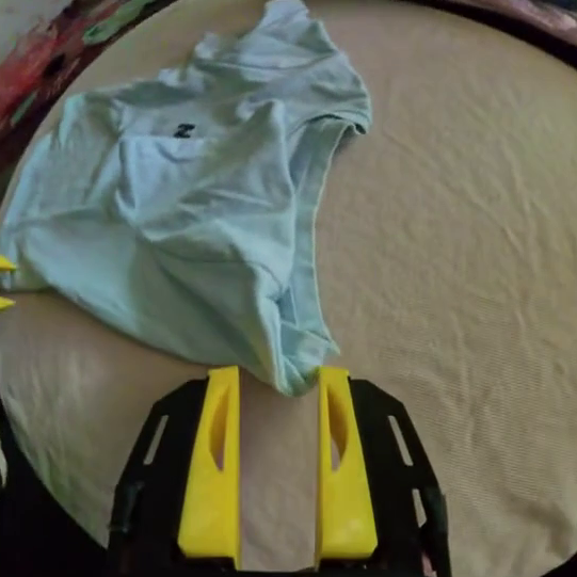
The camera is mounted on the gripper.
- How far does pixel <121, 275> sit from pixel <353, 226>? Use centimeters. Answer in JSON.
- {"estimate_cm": 18.7}
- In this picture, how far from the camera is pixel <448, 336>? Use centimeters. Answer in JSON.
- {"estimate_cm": 15.9}
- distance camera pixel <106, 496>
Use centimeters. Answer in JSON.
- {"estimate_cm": 18.4}
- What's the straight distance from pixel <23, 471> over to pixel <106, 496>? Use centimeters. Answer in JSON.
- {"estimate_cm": 14.5}
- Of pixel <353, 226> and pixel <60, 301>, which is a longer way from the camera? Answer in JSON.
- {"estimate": "pixel <60, 301>"}
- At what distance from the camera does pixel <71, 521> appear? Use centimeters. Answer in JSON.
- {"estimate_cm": 18.6}
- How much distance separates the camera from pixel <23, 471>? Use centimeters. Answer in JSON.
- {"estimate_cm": 20.8}
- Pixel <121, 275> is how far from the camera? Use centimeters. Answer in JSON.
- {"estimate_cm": 23.1}
